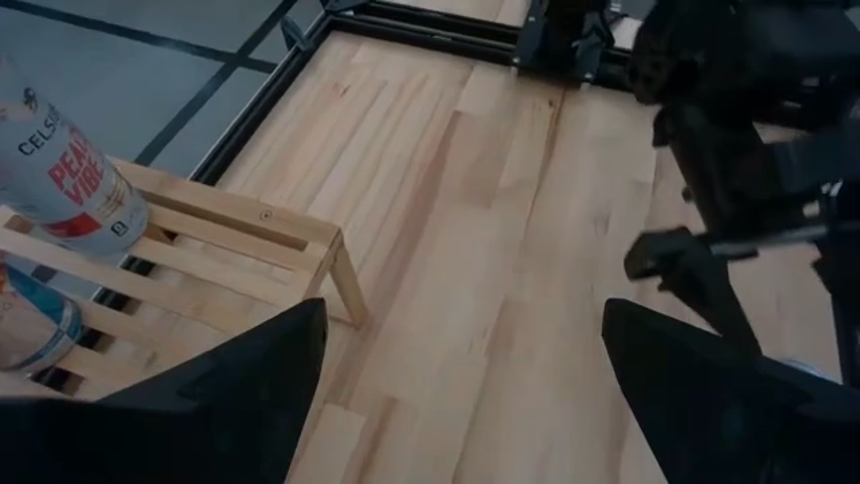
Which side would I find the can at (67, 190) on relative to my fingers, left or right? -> left
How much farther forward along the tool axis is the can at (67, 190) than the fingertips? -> about 14.9 centimetres
